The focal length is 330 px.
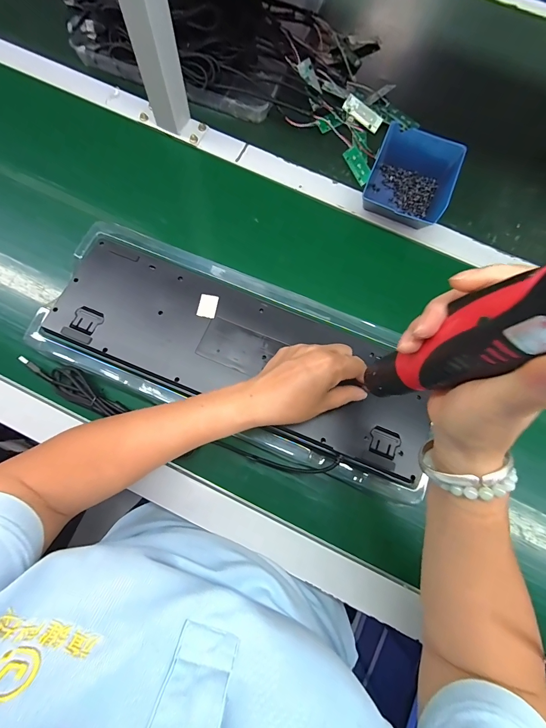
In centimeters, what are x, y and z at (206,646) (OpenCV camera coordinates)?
(-4.3, 18.1, 21.1)

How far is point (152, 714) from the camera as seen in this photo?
0.18m

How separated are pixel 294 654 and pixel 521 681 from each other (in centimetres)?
15.7

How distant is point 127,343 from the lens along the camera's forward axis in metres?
0.36

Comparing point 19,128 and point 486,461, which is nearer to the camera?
point 486,461

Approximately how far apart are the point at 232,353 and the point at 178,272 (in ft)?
0.40

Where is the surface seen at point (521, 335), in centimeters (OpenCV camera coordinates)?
(10.1, -1.2, 13.4)

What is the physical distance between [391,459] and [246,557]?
174 mm

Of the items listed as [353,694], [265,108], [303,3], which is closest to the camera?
[353,694]

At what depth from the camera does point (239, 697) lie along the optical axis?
0.20m

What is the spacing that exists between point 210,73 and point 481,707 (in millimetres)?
734

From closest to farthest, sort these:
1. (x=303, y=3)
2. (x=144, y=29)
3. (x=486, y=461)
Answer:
1. (x=486, y=461)
2. (x=144, y=29)
3. (x=303, y=3)

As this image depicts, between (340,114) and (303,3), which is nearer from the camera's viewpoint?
(340,114)

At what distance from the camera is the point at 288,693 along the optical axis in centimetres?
20.4

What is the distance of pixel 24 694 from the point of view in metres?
0.16

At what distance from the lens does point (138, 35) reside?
0.38m

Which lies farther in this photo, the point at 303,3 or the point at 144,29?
the point at 303,3

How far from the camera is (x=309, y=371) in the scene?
0.957ft

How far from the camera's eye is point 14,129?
0.81 metres

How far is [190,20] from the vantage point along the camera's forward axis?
482 mm

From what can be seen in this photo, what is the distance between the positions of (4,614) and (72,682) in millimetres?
59

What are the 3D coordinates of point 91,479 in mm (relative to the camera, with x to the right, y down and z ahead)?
(-151, 96, 274)

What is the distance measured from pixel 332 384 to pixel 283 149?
15.39 inches
